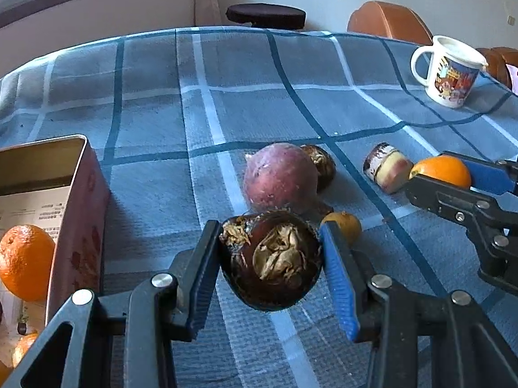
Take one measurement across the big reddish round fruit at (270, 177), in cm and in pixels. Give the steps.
Actual span ~ 4.5 cm
Endpoints: (244, 177), (317, 178)
Span in pixels = sqrt((317 - 244)**2 + (178 - 177)**2) = 73 px
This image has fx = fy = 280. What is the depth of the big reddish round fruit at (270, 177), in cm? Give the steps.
Distance = focal length * actual span / span in pixels = 280 * 4.5 / 73 = 17.3 cm
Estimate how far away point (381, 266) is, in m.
0.159
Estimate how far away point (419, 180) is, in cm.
13.2
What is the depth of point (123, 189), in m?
0.193
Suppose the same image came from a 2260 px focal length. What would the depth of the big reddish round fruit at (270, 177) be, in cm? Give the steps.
Distance = focal length * actual span / span in pixels = 2260 * 4.5 / 73 = 139.3 cm
